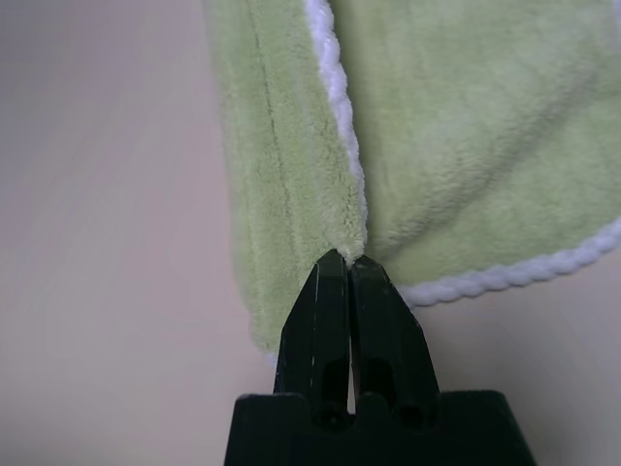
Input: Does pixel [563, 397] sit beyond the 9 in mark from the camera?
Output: nope
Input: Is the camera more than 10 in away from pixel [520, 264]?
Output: nope
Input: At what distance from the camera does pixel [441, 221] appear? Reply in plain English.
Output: Pixel [441, 221] has a depth from the camera of 5.4 in.
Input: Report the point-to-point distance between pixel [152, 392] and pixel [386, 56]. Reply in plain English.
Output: The direct distance between pixel [152, 392] and pixel [386, 56] works out to 6.5 in.
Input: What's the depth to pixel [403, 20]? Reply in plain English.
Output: The estimated depth of pixel [403, 20] from the camera is 6.2 in.
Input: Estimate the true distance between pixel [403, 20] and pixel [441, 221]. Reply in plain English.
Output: In the real scene, pixel [403, 20] and pixel [441, 221] are separated by 3.4 in, point to point.
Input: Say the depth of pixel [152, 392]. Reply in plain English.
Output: Pixel [152, 392] lies at roughly 6.0 in from the camera.
